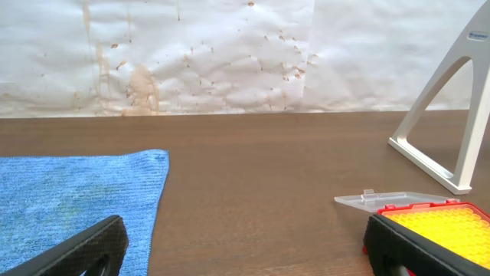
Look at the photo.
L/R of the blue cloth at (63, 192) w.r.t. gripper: left
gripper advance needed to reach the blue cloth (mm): 191
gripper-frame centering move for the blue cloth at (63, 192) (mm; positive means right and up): [-262, -149]
